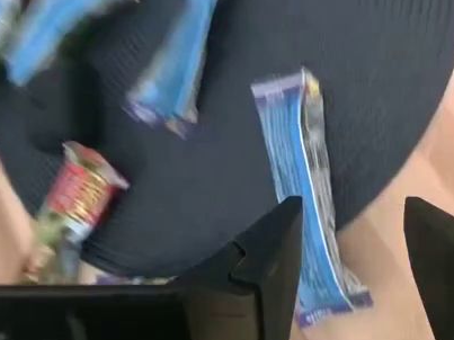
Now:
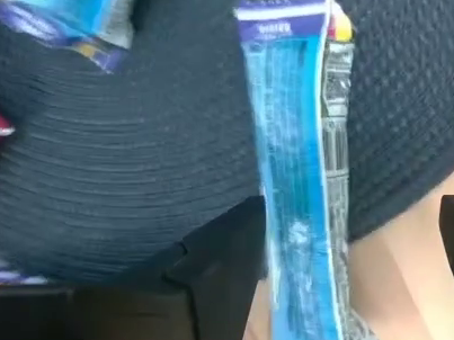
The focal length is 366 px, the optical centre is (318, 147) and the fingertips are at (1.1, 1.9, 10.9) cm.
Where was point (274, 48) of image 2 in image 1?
[273, 107]
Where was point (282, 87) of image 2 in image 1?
[279, 129]
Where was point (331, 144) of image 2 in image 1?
[314, 156]
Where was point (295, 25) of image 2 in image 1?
[285, 89]
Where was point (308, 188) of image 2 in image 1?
[302, 187]
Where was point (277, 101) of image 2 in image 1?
[279, 137]
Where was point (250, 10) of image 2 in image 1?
[259, 85]
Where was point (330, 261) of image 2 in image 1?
[322, 228]
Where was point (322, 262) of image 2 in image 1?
[318, 225]
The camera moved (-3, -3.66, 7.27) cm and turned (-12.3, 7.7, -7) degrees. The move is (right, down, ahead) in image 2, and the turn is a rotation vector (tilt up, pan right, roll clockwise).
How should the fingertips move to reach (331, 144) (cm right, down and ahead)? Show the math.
Same point in image 1: (314, 156)
Lens distortion: small
With the camera's turn undone = (314, 156) rotated by (12.3, -7.7, 7) degrees = (268, 73)
Parallax in y = 73 − 144 = -71 px
Pixels from centre = 73 − 147 = -74 px
Depth = (focal length × move down − pixels from centre × move ahead) ÷ parallax = (366 × (-3.66) − (-74) × 7.27) ÷ (-71) = (-1339.56 − (-537.98)) ÷ (-71) = -801.58 ÷ (-71) = 11.3 cm
Right of the camera = (x − centre x) × depth ÷ focal length = (331 − 318) × 11.3 ÷ 366 = 0.4 cm
Down from the camera = (y − centre y) × depth ÷ focal length = (144 − 147) × 11.3 ÷ 366 = -0.1 cm
Offset = (right, down, depth) − fingertips = (0.4, -0.1, 11.3) − (1.1, 1.9, 10.9) = (-0.7, -2.0, 0.4) cm
Would the fingertips close on that exact spot? maybe
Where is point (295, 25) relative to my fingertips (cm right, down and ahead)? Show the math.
Same point in image 1: (285, 89)
Lens distortion: small
With the camera's turn undone = (285, 89) rotated by (12.3, -7.7, 7) degrees = (244, -5)
Parallax in x = 244 − 295 = -51 px
Pixels from centre = 244 − 318 = -74 px
Depth = (focal length × move right − pixels from centre × move ahead) ÷ parallax = (366 × (-3) − (-74) × 7.27) ÷ (-51) = (-1098 − (-537.98)) ÷ (-51) = -560.02 ÷ (-51) = 11.0 cm
Right of the camera = (x − centre x) × depth ÷ focal length = (295 − 318) × 11.0 ÷ 366 = -0.7 cm
Down from the camera = (y − centre y) × depth ÷ focal length = (25 − 147) × 11.0 ÷ 366 = -3.7 cm
Offset = (right, down, depth) − fingertips = (-0.7, -3.7, 11.0) − (1.1, 1.9, 10.9) = (-1.8, -5.6, 0.1) cm
Would the fingertips close on that exact spot? no
